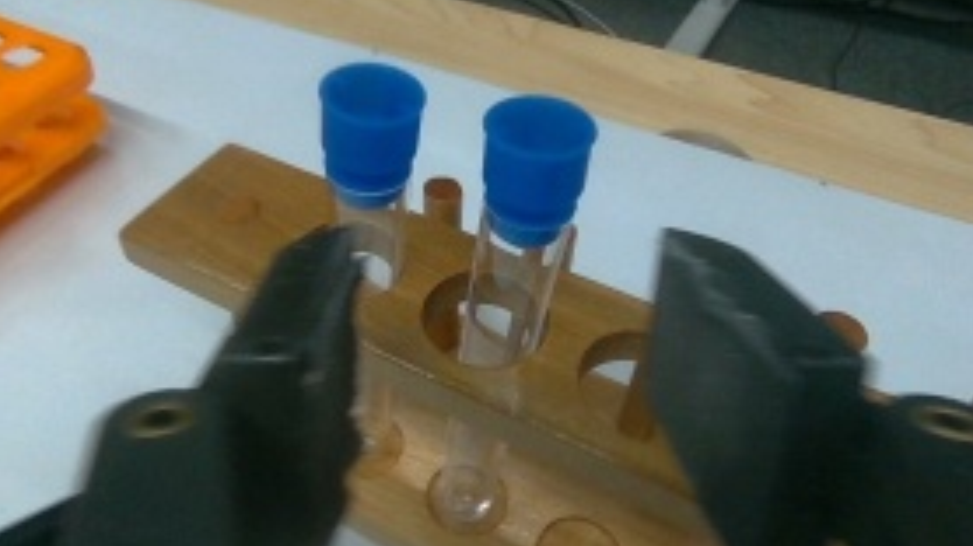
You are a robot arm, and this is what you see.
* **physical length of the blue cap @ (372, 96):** 0.022 m
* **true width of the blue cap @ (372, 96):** 0.014 m
